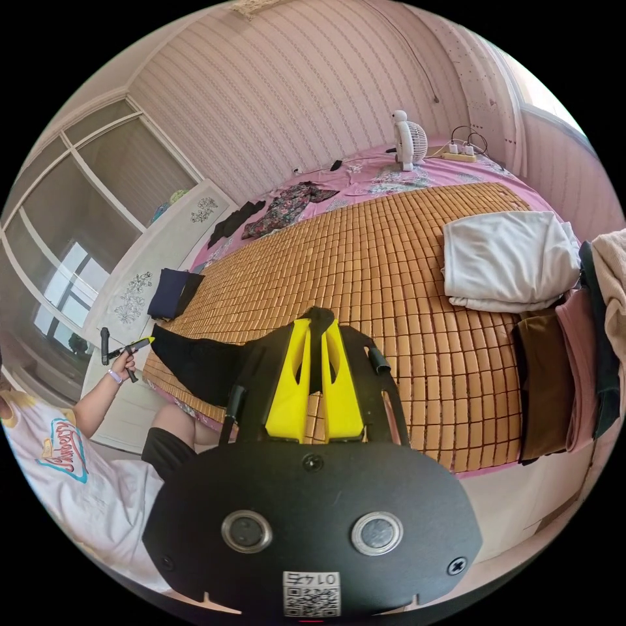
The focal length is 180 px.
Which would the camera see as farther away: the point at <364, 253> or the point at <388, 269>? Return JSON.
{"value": "point at <364, 253>"}
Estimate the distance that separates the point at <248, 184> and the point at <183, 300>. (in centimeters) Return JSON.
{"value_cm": 146.5}
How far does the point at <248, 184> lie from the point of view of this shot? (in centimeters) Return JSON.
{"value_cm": 156.5}
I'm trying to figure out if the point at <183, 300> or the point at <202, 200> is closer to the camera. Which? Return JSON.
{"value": "point at <183, 300>"}
